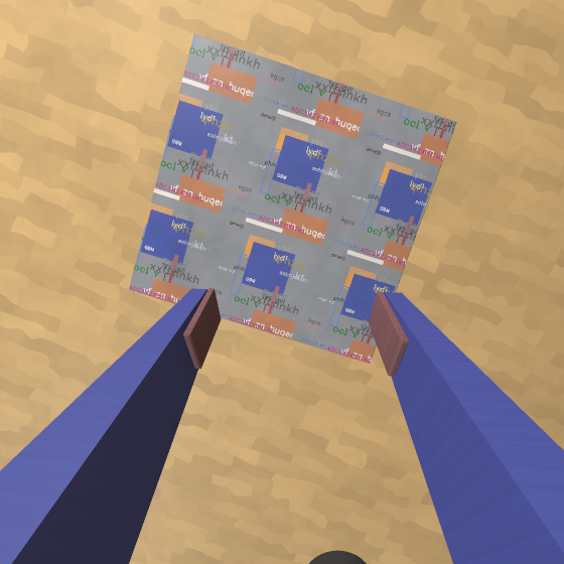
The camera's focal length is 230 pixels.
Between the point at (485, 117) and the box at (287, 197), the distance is 23 cm.
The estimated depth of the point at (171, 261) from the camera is 23 cm.
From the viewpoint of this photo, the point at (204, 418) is 27 cm away.
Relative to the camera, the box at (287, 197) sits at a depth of 22 cm.
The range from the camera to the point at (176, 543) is 29 cm.
